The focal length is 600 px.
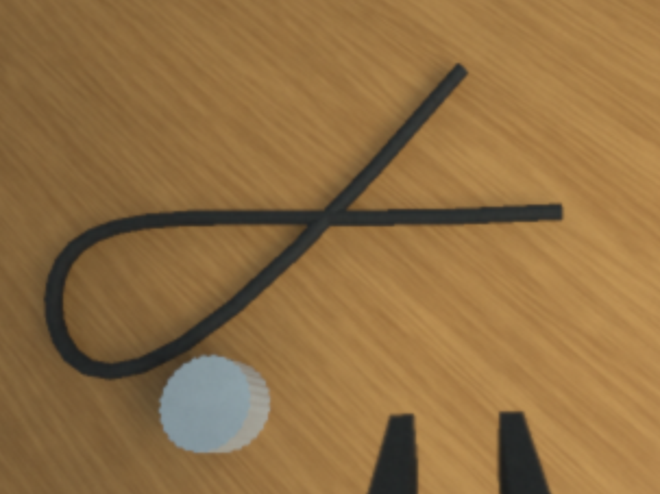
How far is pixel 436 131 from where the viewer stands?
25.5cm

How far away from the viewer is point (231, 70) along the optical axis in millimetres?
295

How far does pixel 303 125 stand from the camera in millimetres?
275

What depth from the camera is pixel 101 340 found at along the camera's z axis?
269mm

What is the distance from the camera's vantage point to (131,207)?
286 mm
